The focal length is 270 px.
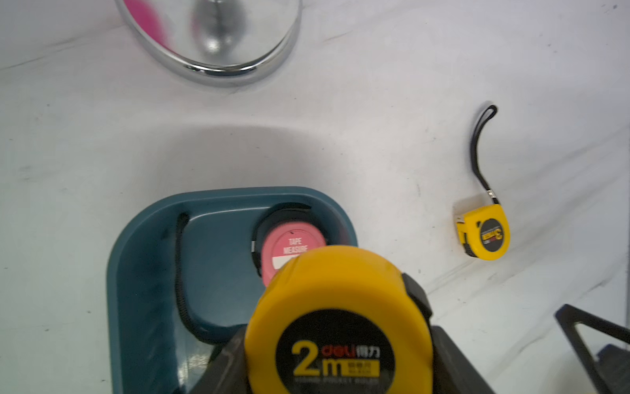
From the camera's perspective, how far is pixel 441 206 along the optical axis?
0.298m

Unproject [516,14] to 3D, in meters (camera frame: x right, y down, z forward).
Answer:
(0.254, -0.215, 0.311)

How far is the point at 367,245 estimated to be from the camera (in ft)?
0.915

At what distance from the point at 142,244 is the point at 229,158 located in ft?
0.297

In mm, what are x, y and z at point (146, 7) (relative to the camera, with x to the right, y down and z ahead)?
(-123, -131, 198)

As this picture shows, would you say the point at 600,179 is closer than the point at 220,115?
No

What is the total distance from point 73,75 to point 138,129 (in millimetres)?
55

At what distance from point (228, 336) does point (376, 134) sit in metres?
0.230

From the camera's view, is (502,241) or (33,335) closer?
(33,335)

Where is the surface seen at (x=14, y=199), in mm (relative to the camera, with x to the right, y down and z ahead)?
(-219, 1, 208)

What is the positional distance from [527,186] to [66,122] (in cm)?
48.1

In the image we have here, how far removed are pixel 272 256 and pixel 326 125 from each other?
12.7 cm

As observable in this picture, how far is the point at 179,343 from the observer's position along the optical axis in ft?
0.784

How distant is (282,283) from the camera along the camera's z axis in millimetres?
79

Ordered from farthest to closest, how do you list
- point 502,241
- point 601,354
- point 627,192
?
point 627,192 > point 502,241 > point 601,354

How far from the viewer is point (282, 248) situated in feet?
0.769

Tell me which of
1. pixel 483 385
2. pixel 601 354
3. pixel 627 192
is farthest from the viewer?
pixel 627 192

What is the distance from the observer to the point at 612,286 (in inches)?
15.01

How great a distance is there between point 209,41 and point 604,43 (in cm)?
53.2

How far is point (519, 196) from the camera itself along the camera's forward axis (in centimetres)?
32.6

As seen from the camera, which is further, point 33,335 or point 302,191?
point 33,335

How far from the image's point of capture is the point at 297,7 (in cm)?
24.5

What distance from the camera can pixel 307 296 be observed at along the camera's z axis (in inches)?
2.93
